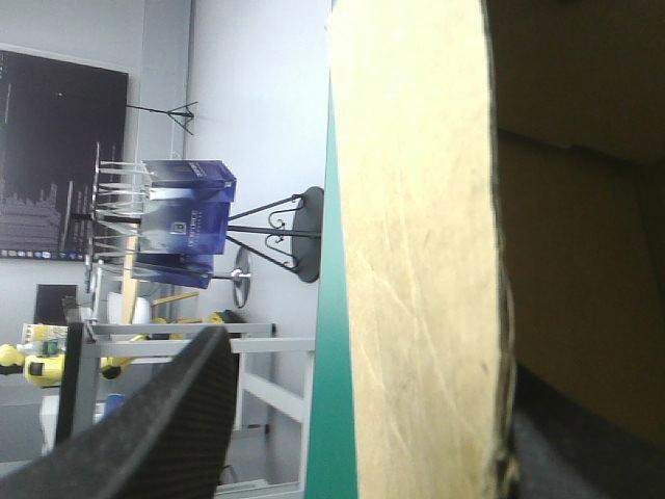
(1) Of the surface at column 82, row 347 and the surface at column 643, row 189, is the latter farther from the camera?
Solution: No.
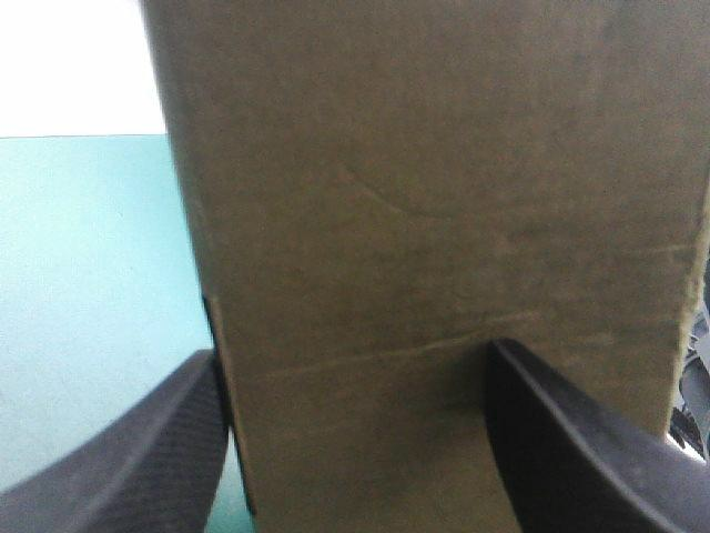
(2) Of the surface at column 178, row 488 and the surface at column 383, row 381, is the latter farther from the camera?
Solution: Yes.
